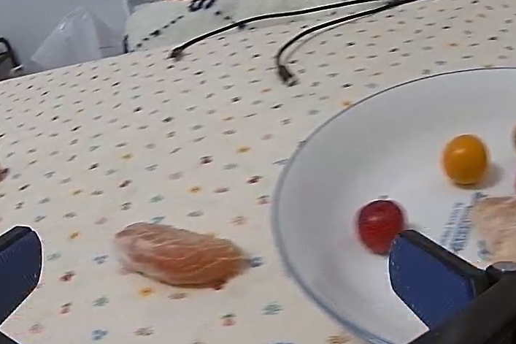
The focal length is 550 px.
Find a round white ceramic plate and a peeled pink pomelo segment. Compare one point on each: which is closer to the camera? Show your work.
Round white ceramic plate: pixel (381, 148), depth: about 28.8 cm
Peeled pink pomelo segment: pixel (166, 253), depth: about 25.7 cm
Compare the depths: 25.7 < 28.8
Answer: peeled pink pomelo segment
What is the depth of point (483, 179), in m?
0.259
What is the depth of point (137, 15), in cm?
96.7
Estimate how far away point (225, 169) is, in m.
0.347
